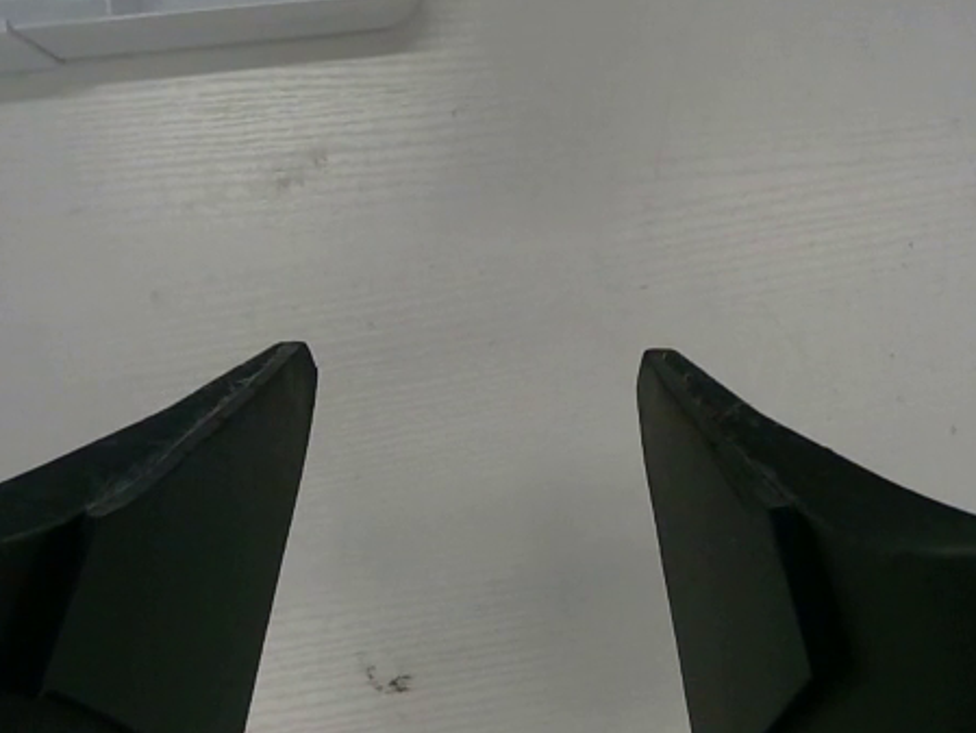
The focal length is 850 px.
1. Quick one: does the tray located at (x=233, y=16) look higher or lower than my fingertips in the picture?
higher
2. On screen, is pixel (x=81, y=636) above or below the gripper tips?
below
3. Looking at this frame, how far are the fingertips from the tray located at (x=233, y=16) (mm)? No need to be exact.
187 millimeters
